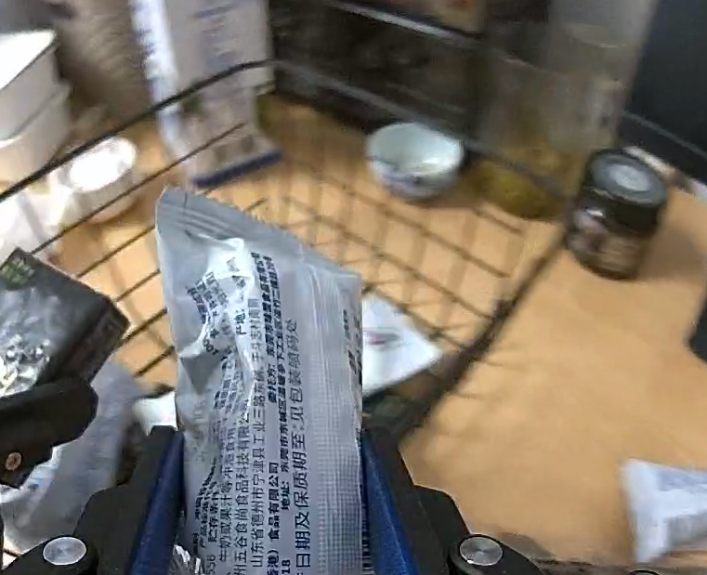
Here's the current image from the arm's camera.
Prompt: Q: distance between the silver-grey snack packet at (268, 414) and the spot at (491, 211)? I need it in m. Reply in plain English. If it isn't there, say 'NOT_FOUND'.
Response: 0.338 meters

Prompt: Depth reading at the spot at (305, 191)? I need it in m. Reply in plain English.
Response: I'd say 0.421 meters.

Prompt: At what distance from the camera does the spot at (85, 562) appear? I need it in m. Reply in plain English.
Response: Its depth is about 0.066 meters.

Prompt: How far is the spot at (371, 351) to the loose white packet at (700, 507)? I need it in m. Reply in plain English. If it isn't there, say 'NOT_FOUND'.
Response: approx 0.191 meters

